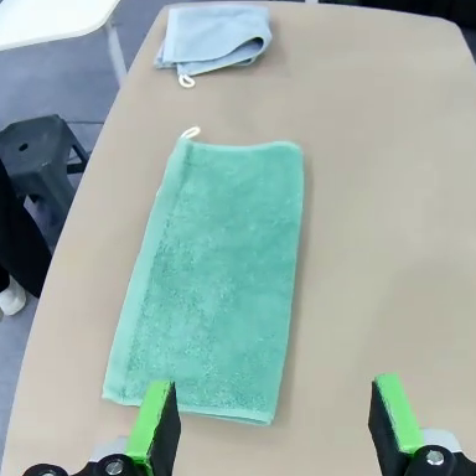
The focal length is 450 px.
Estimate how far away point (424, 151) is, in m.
0.58
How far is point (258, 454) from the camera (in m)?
0.40
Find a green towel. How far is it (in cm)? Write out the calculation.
Location: (207, 305)
Opposite edges: (135, 263), (293, 286)
Span in the image = sqrt((293 - 135)^2 + (286 - 263)^2) = 160 px
Actual span ≈ 18.0 cm
Depth = focal length * actual span / span in the image = 450 * 18.0 / 160 = 50.6 cm
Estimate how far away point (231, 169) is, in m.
0.56
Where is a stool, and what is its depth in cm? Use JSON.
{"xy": [34, 146], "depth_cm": 124.2}
